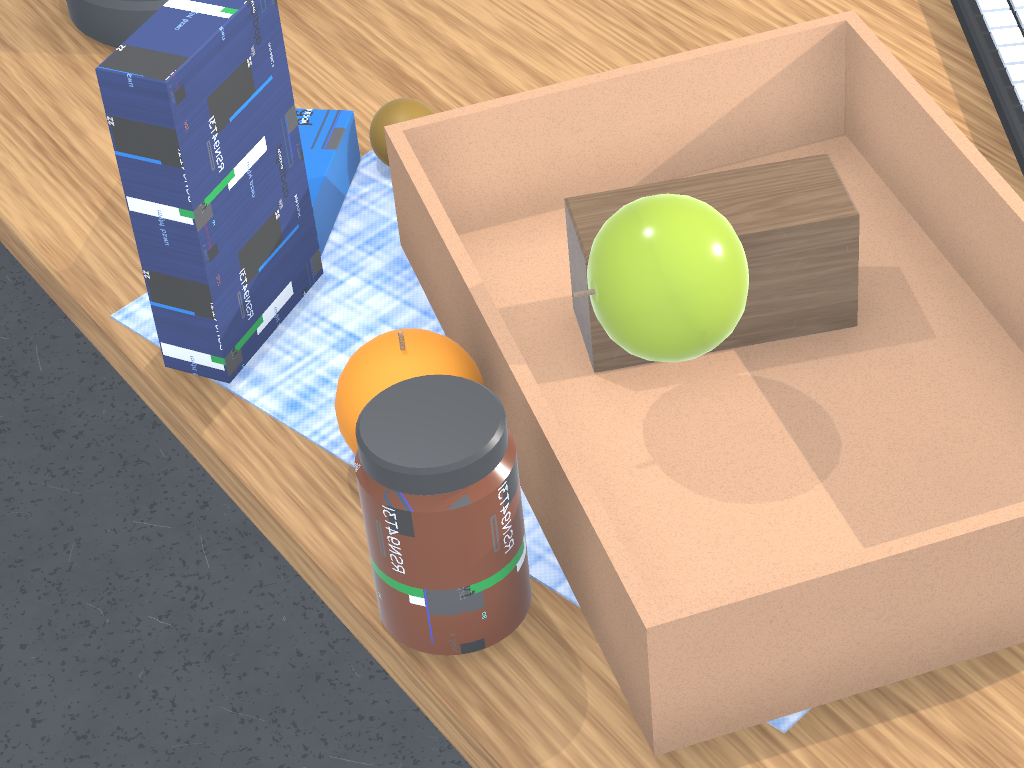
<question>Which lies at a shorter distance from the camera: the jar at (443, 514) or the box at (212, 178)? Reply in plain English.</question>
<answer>Between the jar at (443, 514) and the box at (212, 178), the lens is nearest to the jar.</answer>
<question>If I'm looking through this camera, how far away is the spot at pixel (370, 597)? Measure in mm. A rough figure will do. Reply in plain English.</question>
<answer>The camera is separated from the spot at pixel (370, 597) by 1007 mm.</answer>
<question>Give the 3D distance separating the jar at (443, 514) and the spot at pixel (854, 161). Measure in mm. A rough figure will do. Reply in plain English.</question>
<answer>A straight line from the jar at (443, 514) to the spot at pixel (854, 161) would be 412 mm long.</answer>
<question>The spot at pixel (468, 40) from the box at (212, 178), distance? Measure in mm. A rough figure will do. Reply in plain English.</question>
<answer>The direct distance between the spot at pixel (468, 40) and the box at (212, 178) works out to 332 mm.</answer>
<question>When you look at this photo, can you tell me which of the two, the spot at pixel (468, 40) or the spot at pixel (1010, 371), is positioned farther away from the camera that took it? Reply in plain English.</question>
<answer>Depth comparison of the spot at pixel (468, 40) and the spot at pixel (1010, 371): the farther is the spot at pixel (468, 40).</answer>
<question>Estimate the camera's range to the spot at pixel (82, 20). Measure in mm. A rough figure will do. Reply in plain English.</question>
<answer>The spot at pixel (82, 20) appears at a camera distance of 1386 mm.</answer>
